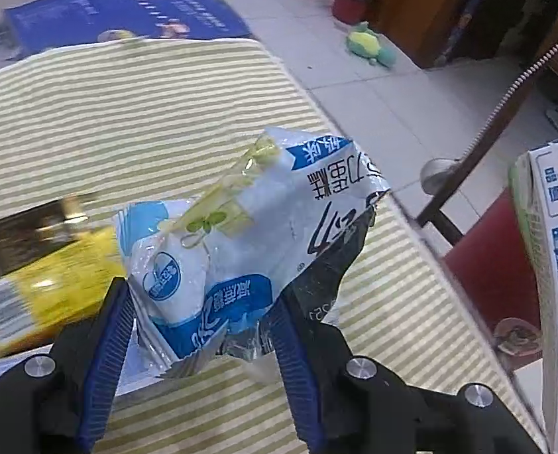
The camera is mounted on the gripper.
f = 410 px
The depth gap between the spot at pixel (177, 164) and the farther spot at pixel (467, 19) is 172.2 cm.
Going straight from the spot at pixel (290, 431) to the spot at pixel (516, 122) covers 277.6 cm.
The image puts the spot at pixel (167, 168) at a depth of 31.2 cm.
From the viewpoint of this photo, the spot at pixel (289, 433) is 23.7 cm away.
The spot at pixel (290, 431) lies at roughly 23.8 cm from the camera.
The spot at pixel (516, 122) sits 235.5 cm from the camera.
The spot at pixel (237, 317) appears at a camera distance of 10.6 cm.
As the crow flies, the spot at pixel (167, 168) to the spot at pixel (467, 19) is 242.7 cm.
